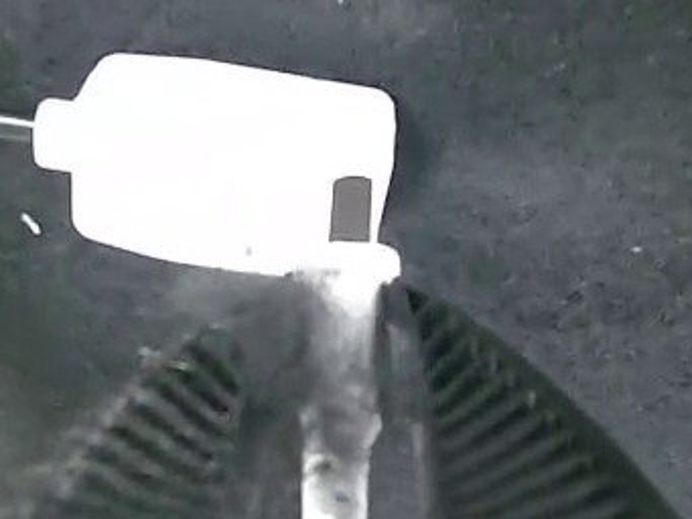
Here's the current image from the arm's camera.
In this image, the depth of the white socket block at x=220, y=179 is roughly 141 mm.
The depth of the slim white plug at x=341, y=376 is 124 mm.
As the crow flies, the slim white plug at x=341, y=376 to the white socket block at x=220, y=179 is 38 mm.
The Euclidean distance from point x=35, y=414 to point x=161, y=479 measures 118 mm.
